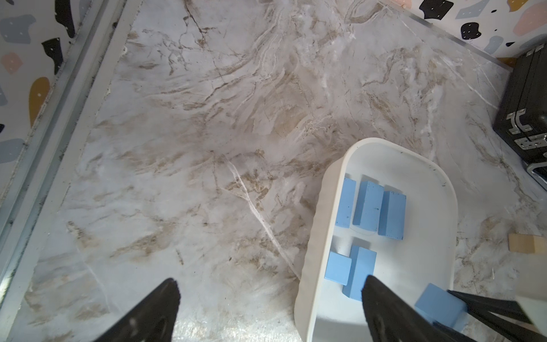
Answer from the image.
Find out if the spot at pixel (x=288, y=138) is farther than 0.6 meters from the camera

nope

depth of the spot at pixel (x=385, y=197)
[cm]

27.5 centimeters

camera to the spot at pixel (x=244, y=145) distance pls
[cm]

24.7 centimeters

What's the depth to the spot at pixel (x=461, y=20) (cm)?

38.3 centimeters

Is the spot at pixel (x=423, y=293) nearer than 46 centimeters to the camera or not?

yep

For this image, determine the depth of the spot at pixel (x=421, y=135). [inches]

12.8 inches

